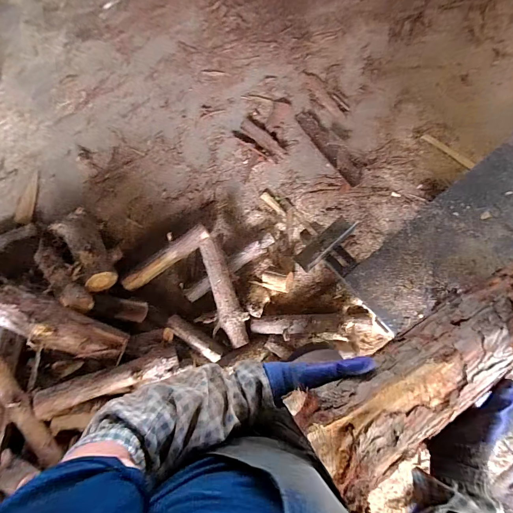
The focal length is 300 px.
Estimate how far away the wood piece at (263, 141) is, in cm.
154.9
